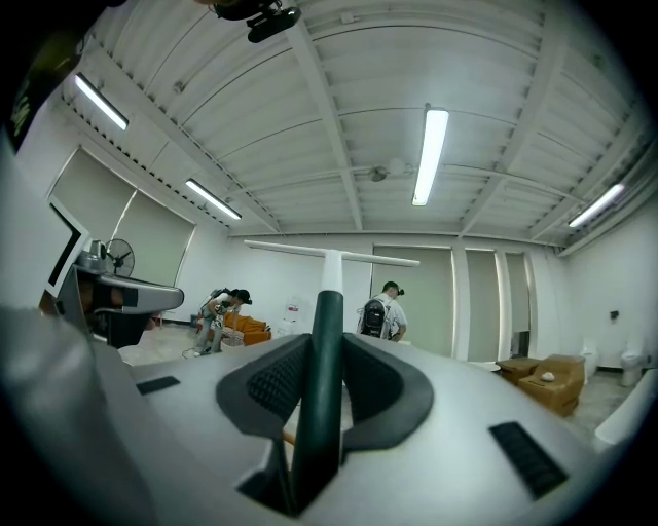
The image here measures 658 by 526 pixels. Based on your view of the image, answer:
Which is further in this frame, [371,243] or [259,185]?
[371,243]

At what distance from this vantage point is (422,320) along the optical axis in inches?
89.97

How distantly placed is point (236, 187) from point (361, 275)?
2666 mm

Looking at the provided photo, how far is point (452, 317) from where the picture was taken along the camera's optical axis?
7.007 feet

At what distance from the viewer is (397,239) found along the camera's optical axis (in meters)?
2.80

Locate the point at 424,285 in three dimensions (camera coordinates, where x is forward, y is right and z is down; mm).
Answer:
(2459, 1652, 451)

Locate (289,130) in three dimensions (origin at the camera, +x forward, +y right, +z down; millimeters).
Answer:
(1347, -434, -1378)

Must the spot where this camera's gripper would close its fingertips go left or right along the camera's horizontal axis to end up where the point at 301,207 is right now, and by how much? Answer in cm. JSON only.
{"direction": "left", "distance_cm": 51.2}

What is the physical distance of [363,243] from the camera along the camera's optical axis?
2964 mm

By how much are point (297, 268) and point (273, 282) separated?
2.017 ft

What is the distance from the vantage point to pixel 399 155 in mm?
1449

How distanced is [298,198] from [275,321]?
237.6 centimetres

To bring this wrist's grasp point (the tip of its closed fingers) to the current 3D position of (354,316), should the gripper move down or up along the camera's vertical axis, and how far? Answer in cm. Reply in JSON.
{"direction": "down", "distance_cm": 93.4}

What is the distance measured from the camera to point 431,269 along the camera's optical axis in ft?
8.21

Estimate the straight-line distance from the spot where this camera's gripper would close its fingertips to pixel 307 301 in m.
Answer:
2.88

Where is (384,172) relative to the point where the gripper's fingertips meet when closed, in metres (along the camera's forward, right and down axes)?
(1.234, 0.530, -0.903)

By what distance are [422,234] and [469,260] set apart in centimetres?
102.6

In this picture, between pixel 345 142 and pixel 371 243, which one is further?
pixel 371 243

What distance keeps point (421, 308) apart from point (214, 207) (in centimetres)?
473.3

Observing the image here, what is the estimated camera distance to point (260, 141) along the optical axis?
4.842ft

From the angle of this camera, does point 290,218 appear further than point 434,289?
Yes

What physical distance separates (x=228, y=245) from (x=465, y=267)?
569.1cm

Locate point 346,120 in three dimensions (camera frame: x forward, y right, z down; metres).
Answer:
(1.185, 0.162, -1.334)

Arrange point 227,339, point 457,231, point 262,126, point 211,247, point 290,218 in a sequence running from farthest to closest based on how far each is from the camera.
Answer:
point 211,247 > point 290,218 > point 457,231 > point 227,339 > point 262,126

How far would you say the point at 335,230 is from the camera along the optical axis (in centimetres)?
299.8

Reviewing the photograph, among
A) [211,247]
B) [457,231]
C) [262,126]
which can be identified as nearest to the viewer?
[262,126]

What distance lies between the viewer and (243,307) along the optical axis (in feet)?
10.53
